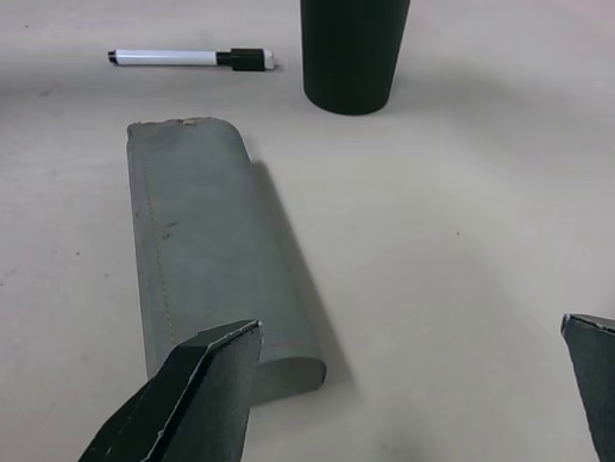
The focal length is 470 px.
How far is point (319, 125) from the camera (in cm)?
29.3
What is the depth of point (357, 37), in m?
0.261
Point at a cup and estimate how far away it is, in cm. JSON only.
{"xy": [353, 54], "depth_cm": 26.9}
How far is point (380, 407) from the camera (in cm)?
17.6
